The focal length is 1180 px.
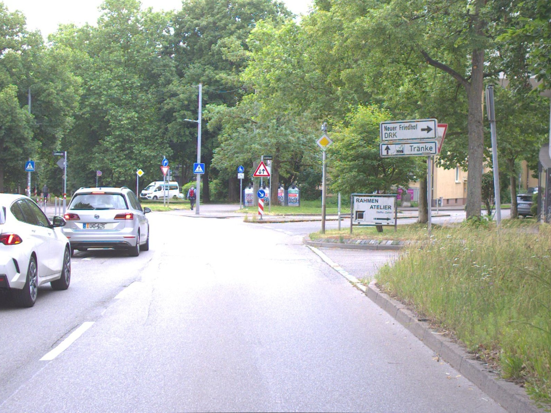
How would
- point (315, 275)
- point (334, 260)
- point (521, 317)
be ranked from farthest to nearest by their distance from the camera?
1. point (334, 260)
2. point (315, 275)
3. point (521, 317)

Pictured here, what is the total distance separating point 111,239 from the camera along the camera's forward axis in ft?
85.0

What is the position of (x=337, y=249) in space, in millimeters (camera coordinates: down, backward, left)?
(1104, -30244, -1593)

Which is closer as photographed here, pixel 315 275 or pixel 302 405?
pixel 302 405

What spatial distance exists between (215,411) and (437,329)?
449 cm

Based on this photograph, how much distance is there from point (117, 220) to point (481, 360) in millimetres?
16957

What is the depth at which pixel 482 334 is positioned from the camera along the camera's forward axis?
423 inches

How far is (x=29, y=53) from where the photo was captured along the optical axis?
69.6m

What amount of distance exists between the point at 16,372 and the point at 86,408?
1.84 m

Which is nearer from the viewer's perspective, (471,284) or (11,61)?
(471,284)

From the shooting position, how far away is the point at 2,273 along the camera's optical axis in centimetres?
1415

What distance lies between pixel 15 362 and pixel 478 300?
15.8 feet

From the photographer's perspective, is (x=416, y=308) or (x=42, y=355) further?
(x=416, y=308)

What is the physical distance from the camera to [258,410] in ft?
27.7

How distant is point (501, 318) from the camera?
11.2m

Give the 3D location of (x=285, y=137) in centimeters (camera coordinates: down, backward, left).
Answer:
(-417, -7189, -61)

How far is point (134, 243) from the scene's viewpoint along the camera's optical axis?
2599 cm

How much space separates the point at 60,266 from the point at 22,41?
5671cm

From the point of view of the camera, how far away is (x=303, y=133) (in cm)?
7370

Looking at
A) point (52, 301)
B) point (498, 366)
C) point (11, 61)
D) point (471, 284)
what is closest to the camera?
point (498, 366)

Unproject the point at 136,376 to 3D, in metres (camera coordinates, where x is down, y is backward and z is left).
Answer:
(1.42, -9.88, 1.17)

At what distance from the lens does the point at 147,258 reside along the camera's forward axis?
26509 mm

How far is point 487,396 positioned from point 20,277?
7.26 meters
